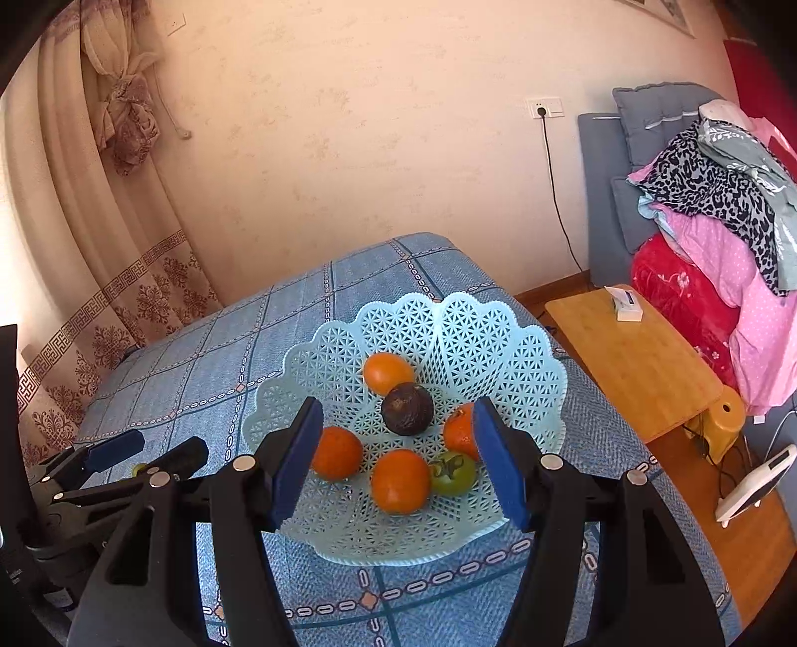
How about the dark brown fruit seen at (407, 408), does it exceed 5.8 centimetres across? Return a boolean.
False

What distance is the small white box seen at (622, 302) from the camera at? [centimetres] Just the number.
76.9

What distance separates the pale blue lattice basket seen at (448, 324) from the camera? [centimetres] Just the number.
25.6

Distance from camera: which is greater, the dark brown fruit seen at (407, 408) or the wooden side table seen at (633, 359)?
wooden side table

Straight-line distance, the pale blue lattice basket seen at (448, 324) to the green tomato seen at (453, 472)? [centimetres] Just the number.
13.4

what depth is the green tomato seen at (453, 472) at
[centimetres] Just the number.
15.0

